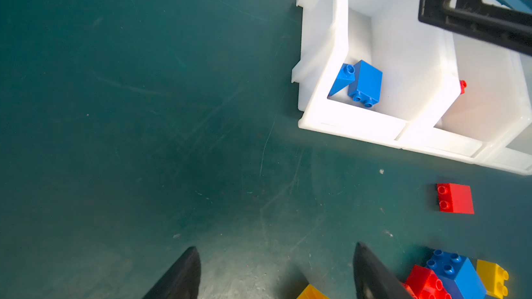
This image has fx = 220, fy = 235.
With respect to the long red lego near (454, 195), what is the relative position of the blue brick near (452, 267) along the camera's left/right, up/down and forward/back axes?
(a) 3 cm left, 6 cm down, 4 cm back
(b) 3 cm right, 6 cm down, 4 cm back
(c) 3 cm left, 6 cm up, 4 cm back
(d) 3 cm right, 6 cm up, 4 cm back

a

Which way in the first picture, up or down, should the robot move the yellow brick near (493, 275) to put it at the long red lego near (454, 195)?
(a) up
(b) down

a

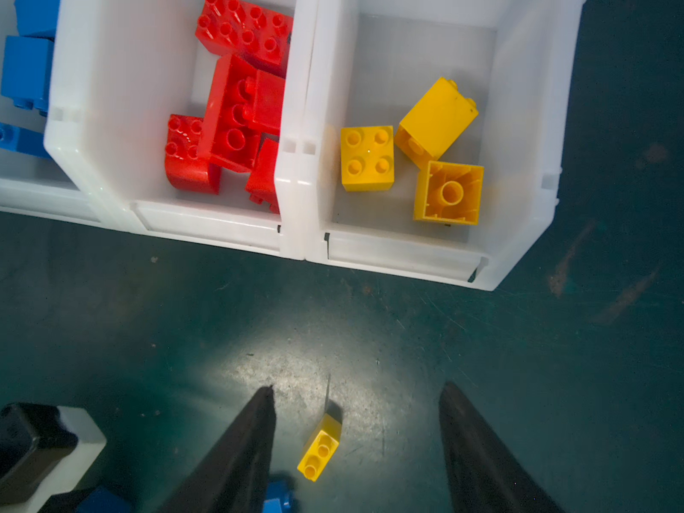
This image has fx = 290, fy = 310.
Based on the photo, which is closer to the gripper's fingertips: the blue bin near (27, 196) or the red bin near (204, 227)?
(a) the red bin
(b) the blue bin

a

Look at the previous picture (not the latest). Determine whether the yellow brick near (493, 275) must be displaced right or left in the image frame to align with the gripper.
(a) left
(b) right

a

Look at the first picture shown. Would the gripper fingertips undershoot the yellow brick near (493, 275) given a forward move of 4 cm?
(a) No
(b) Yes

b

